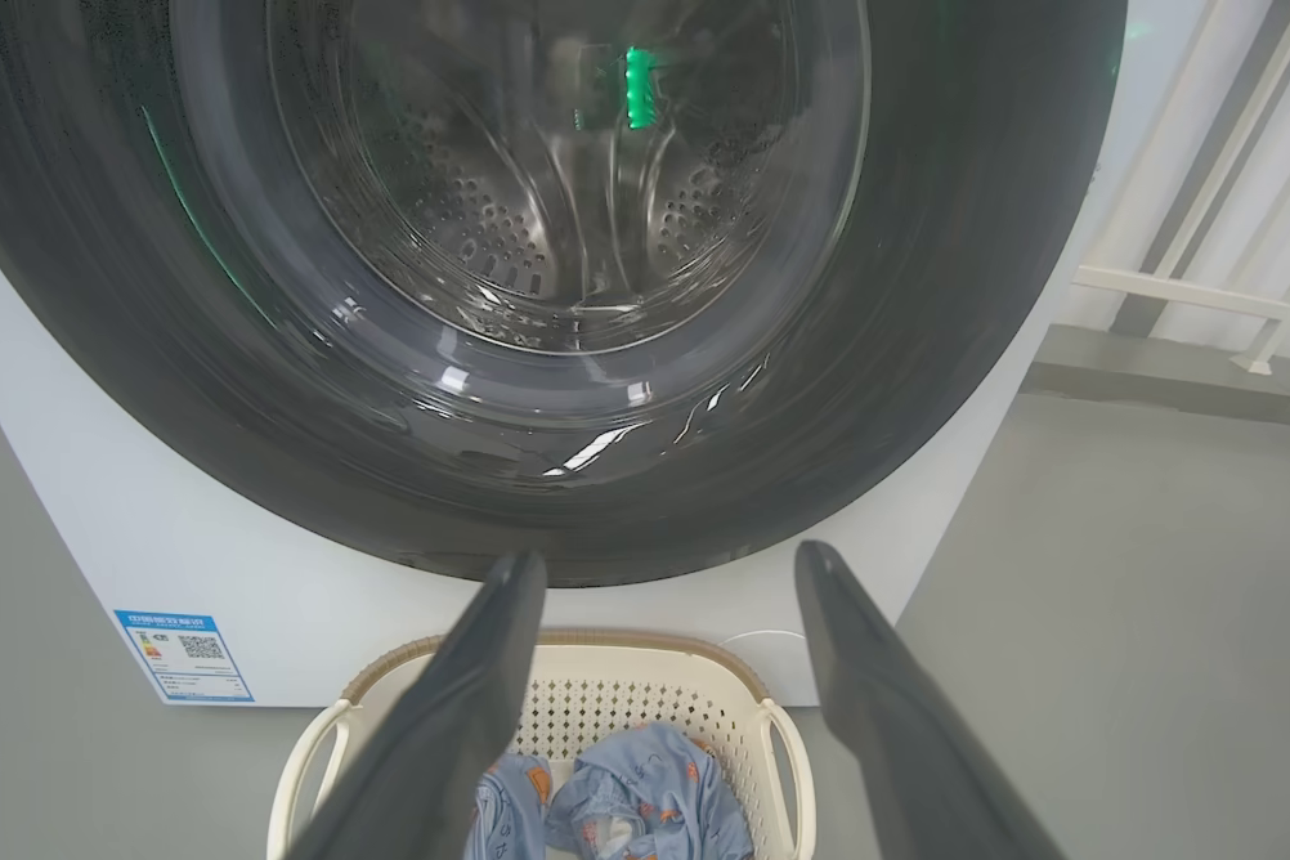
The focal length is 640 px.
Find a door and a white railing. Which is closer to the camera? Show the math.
Door: pixel (972, 335), depth ≈ 30.0 cm
White railing: pixel (1282, 310), depth ≈ 111.7 cm
Depths: 30.0 < 111.7
Answer: door
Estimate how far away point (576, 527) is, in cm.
35.8
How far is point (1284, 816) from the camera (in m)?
0.55
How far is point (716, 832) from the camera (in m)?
0.41
